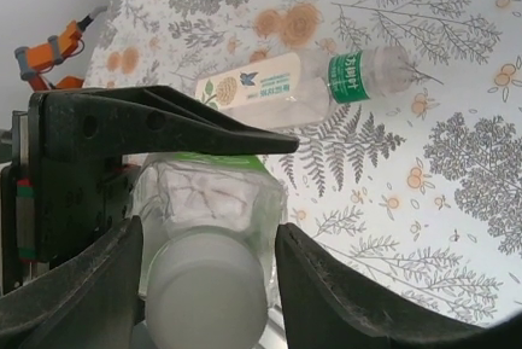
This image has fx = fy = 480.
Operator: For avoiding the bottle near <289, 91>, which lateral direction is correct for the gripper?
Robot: left
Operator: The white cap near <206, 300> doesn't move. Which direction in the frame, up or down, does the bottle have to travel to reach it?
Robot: down
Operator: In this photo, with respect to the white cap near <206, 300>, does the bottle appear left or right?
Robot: right
